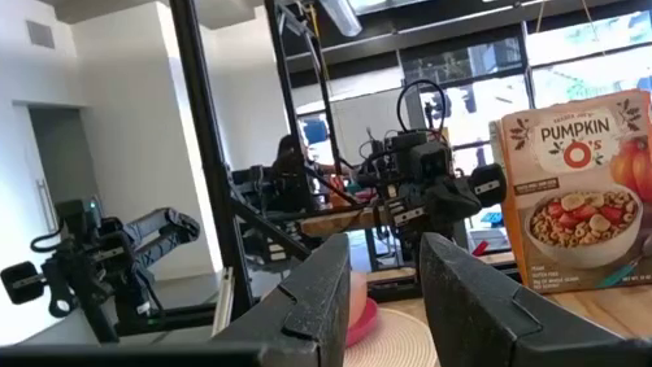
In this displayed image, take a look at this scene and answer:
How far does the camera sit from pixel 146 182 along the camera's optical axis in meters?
4.440

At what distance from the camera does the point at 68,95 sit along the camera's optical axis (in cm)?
437.0

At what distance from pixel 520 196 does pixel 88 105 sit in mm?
4847

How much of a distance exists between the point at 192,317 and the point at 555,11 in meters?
5.134

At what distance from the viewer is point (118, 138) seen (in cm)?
449.6

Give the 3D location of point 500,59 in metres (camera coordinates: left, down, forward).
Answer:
(-2.051, -1.463, 4.743)

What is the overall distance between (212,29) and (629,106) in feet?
17.331

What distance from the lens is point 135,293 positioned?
974mm

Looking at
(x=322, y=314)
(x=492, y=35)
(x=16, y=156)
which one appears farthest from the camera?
(x=492, y=35)

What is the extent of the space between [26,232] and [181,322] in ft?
11.661

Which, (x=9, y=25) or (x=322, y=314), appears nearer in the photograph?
(x=322, y=314)

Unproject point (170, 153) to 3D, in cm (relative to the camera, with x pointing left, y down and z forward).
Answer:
(156.8, -30.3, 437.1)

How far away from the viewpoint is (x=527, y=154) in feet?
2.177

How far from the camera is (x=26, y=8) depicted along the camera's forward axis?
4137 millimetres

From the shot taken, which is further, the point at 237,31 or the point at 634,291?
the point at 237,31

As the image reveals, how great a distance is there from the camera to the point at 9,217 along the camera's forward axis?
359.7 cm

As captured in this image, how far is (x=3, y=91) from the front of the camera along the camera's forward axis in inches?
147.39

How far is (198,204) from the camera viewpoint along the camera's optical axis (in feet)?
14.217

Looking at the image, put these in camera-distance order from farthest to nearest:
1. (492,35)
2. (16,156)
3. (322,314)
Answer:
(492,35)
(16,156)
(322,314)

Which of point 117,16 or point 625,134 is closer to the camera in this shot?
point 625,134

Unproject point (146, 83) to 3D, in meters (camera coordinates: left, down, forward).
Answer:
(1.821, -1.018, 4.390)

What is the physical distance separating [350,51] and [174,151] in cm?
239.6

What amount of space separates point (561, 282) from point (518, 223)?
0.396ft
